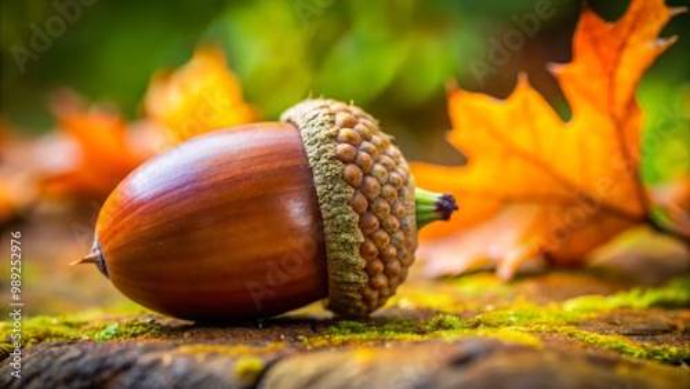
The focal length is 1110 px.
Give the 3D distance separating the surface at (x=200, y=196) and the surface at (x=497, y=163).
4.4 cm

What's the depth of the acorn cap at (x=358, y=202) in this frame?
10.0 cm

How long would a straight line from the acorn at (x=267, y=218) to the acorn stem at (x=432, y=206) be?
1.7 cm

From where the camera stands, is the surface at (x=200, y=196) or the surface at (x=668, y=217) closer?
the surface at (x=200, y=196)

